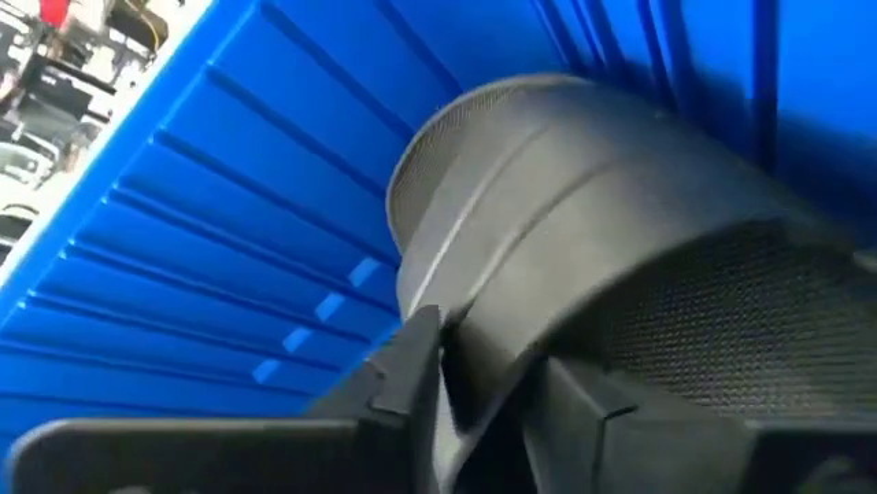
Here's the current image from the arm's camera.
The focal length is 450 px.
To line the gripper up with the black slide seen at (472,364), it needs to move 0.4 centimeters to the left.
